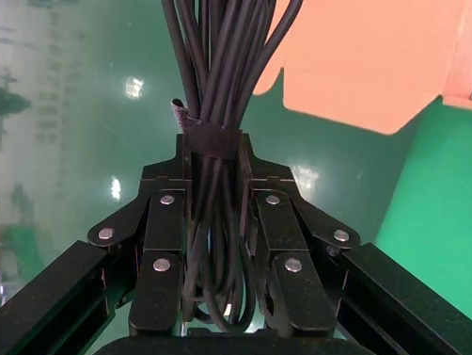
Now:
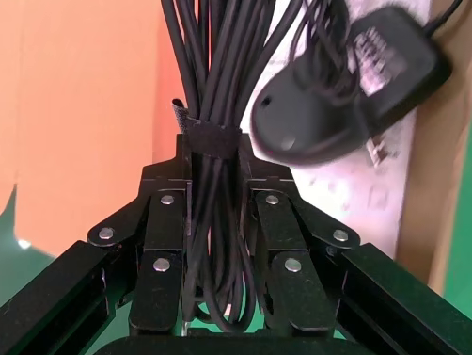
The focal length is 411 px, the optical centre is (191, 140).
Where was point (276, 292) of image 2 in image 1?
on the gripper
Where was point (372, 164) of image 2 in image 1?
out of view
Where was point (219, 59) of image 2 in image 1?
moved
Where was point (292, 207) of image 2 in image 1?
on the gripper
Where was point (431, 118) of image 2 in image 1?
out of view
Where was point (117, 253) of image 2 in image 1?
on the gripper
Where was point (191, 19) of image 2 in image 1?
moved
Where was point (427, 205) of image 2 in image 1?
out of view
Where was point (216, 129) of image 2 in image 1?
moved
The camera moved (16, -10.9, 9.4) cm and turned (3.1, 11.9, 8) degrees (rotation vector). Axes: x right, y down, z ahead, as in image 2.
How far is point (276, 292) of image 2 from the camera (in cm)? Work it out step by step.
In image 1: it moves with the camera, so can't triangulate
Depth ≈ 8.8 cm
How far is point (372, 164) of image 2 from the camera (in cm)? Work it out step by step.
In image 1: out of view, so can't triangulate
Depth ≈ 22.4 cm
